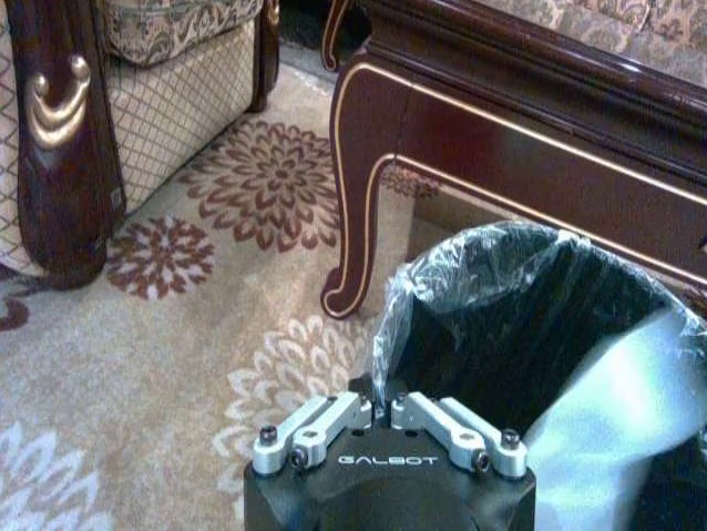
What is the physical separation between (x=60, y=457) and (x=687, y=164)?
96.7cm

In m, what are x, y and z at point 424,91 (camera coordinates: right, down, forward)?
(0.113, -0.205, 0.558)

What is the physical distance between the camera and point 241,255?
855 mm

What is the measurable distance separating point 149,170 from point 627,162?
920 millimetres

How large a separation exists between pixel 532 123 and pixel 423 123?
0.164 meters

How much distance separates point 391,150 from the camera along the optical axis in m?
0.607

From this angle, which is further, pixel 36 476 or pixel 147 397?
pixel 147 397

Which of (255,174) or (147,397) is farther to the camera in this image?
(255,174)

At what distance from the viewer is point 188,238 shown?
84.7 cm

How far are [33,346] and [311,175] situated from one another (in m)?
0.746

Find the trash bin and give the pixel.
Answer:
(520, 319)

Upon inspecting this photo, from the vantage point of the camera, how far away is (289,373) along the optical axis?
689 millimetres

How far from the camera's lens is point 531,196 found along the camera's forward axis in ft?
1.925

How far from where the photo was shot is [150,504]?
1.656 feet

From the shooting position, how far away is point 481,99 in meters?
0.544

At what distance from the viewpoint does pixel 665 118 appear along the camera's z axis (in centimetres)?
48.4

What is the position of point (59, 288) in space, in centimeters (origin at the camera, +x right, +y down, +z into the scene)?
(-55.5, 3.3, 67.8)

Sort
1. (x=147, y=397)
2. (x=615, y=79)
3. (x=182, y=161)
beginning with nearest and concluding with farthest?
(x=615, y=79) → (x=147, y=397) → (x=182, y=161)
